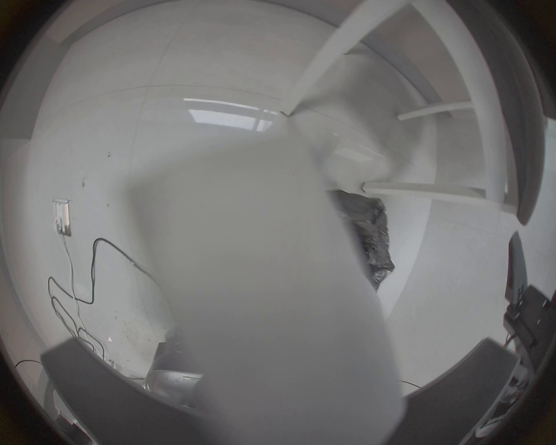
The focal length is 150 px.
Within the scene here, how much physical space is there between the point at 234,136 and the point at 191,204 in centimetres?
19.1

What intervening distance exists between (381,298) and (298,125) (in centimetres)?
87.9

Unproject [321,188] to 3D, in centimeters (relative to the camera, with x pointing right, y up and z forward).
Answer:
(11.9, 9.5, 40.3)

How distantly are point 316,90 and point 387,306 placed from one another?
3.594ft

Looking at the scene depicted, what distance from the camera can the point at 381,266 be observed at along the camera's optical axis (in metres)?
0.173

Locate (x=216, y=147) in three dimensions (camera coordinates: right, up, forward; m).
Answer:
(-0.144, 0.176, 0.310)

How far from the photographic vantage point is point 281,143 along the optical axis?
1.134 feet

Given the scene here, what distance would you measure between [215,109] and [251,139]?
0.383ft

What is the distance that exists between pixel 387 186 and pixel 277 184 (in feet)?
0.993

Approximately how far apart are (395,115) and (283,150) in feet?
1.659

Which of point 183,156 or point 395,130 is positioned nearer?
point 183,156

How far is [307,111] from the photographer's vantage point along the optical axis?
0.340 meters

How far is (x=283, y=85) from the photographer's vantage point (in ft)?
1.005

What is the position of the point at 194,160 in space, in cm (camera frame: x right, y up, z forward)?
(-19.6, 14.5, 30.4)

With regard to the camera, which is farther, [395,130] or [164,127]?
[395,130]

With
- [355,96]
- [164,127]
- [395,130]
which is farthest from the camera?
[395,130]

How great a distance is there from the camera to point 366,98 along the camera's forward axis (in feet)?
1.202

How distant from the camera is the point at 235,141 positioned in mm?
318

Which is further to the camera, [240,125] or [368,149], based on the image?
[368,149]

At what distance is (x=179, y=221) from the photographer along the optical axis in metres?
0.325

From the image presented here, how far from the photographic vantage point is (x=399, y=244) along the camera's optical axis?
0.576 meters

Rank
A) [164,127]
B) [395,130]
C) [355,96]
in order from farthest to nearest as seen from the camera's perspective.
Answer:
[395,130] → [355,96] → [164,127]

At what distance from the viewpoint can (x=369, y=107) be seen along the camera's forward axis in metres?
0.378
